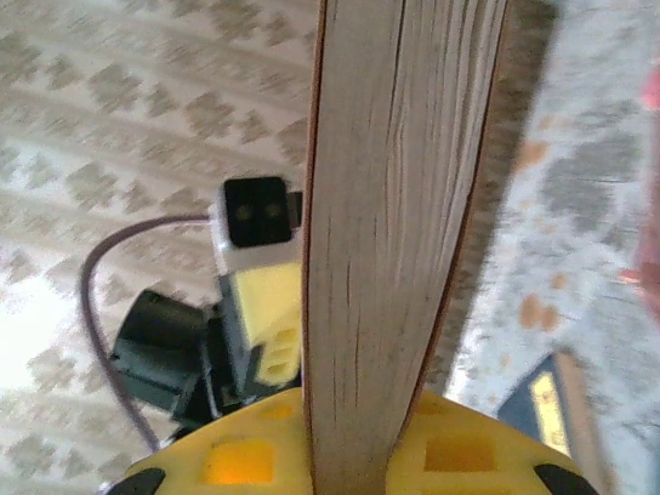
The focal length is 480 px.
Which object, pixel (633, 292) or pixel (465, 317), has more distance to the camera? Pixel (465, 317)
Which object, pixel (462, 326) or pixel (294, 425), has more distance to the camera? Pixel (462, 326)
Looking at this photo, what's the depth of pixel (381, 233)? [centimetres] 6.4cm
